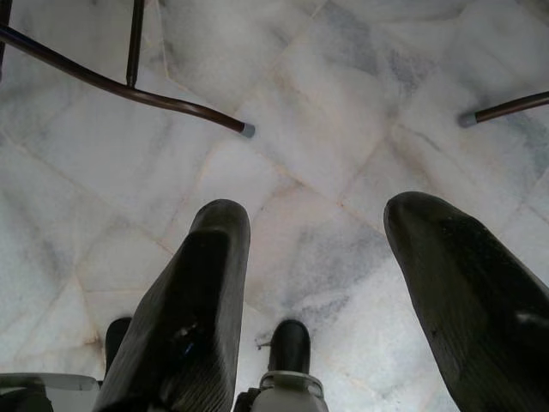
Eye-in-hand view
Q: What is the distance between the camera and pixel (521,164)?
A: 652 mm
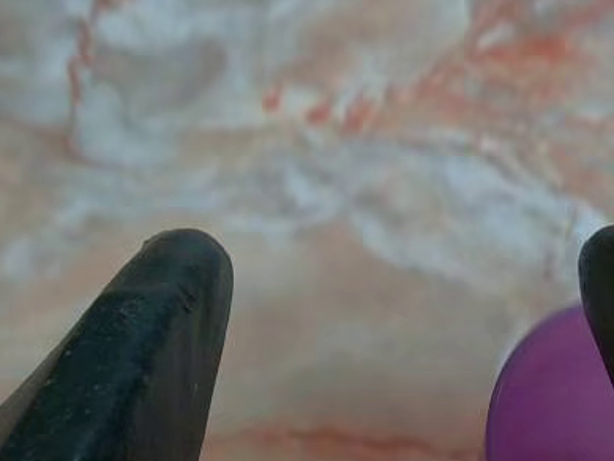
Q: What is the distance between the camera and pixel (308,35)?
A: 337 mm
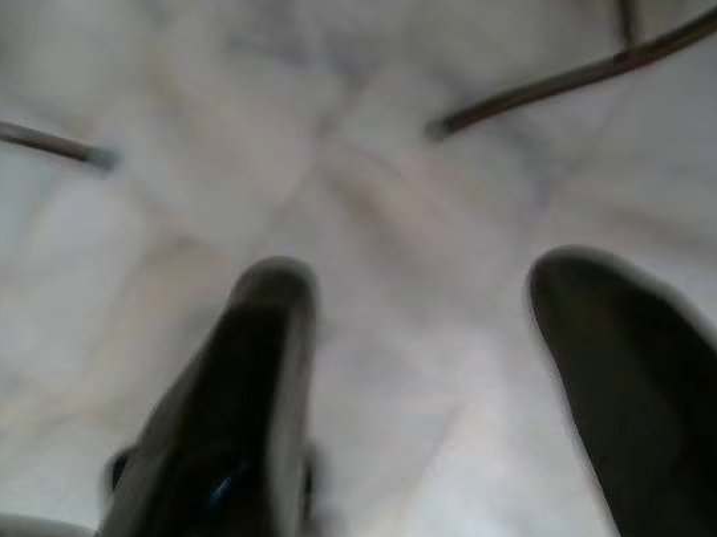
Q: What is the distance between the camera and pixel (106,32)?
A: 818 mm
